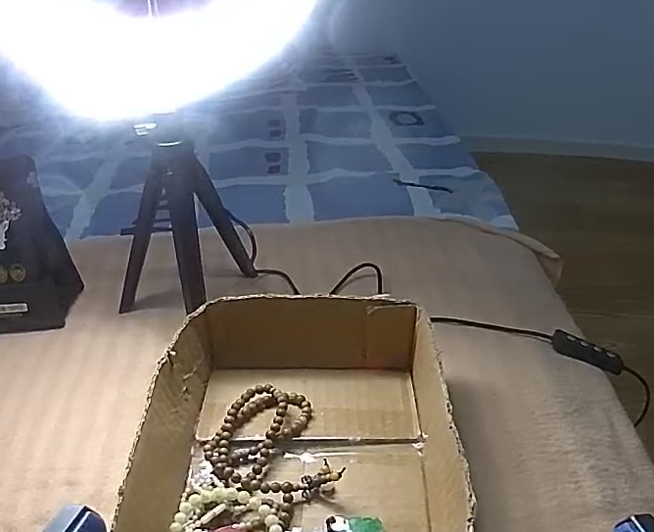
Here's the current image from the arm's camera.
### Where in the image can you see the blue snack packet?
I can't tell, because I don't see any blue snack packet.

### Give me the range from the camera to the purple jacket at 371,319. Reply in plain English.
I don't see any purple jacket in this image.

### Where in the image do you see the cardboard box, and how far from the camera (in feet)?
150,428, 1 foot

